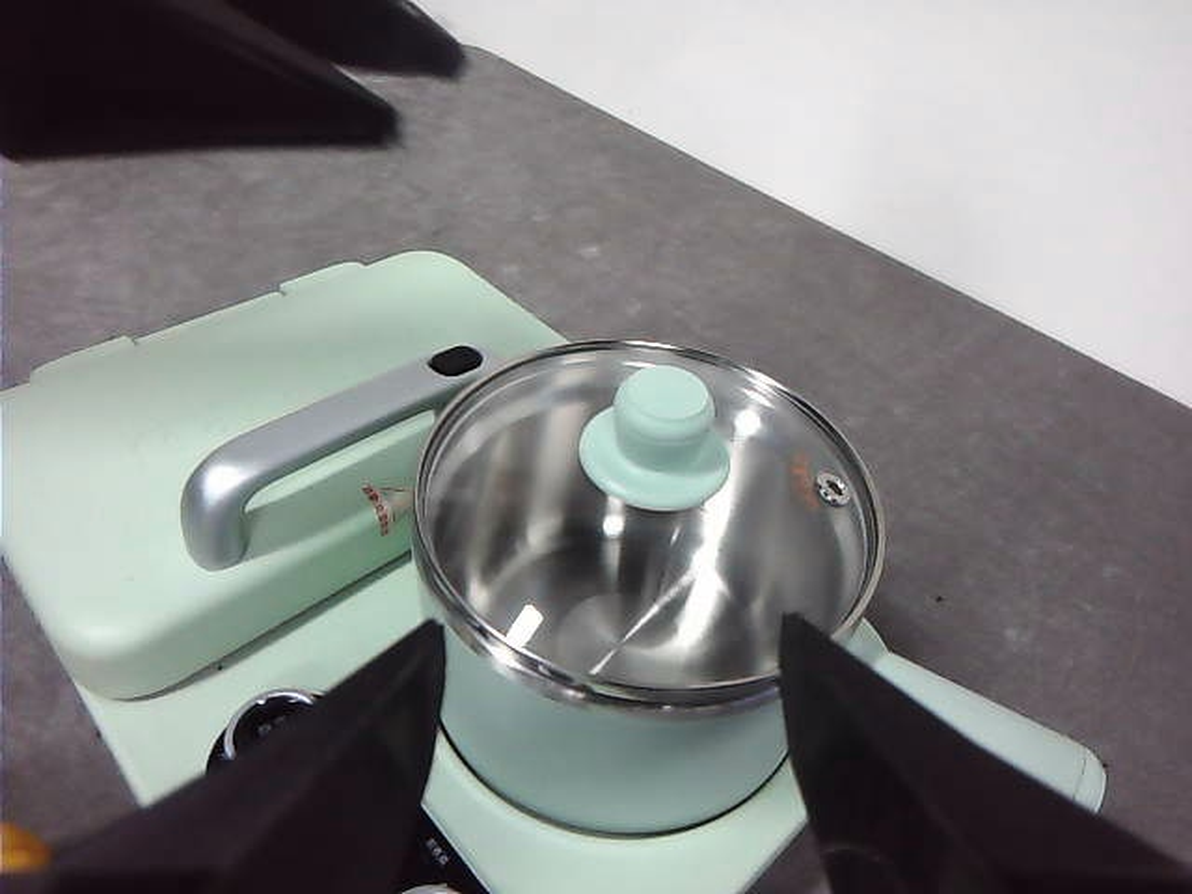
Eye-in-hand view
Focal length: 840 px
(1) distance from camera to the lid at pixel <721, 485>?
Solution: 10.6 inches
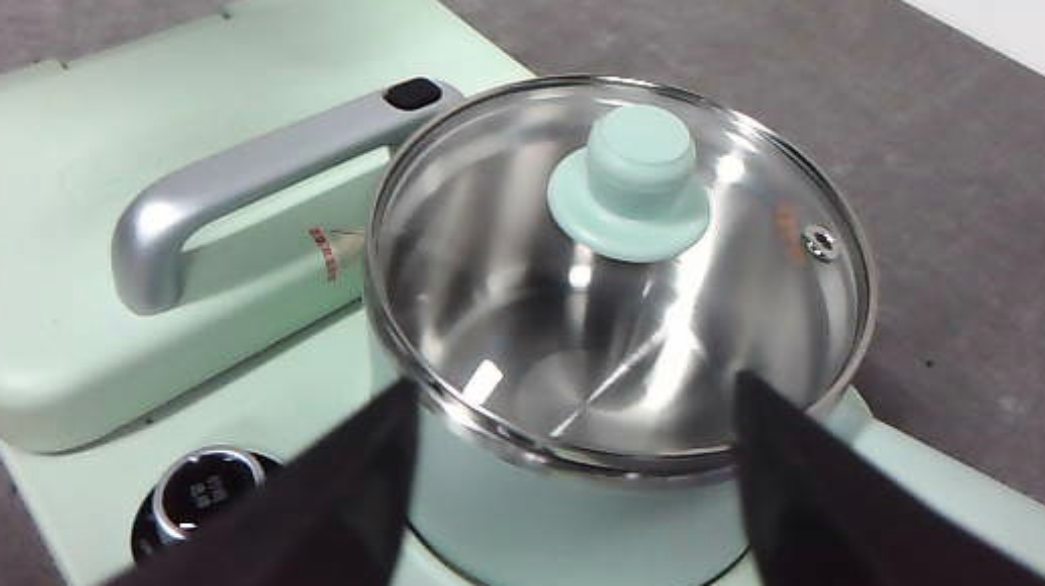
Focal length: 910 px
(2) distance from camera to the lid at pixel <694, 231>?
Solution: 10.6 inches
